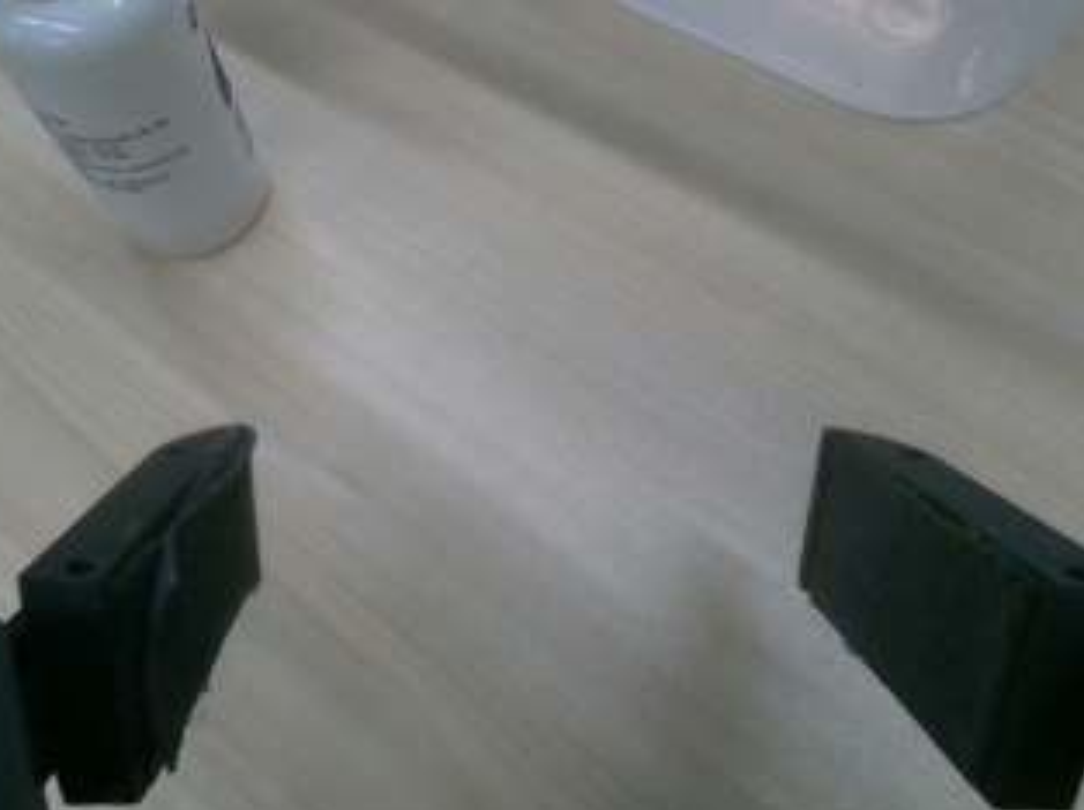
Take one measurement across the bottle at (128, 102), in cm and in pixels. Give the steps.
True span ≈ 2.9 cm
Opposite edges: (63, 151), (211, 42)
Apparent span = √((211 − 63)² + (151 − 42)²) = 184 px
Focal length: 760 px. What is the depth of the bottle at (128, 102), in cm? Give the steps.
Distance = focal length × true span ÷ apparent span = 760 × 2.9 ÷ 184 = 12.0 cm
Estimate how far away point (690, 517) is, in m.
0.123
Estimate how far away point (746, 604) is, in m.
0.117
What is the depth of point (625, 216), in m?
0.146
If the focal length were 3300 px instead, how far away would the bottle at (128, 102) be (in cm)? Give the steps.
Distance = focal length × true span ÷ apparent span = 3300 × 2.9 ÷ 184 = 52.0 cm
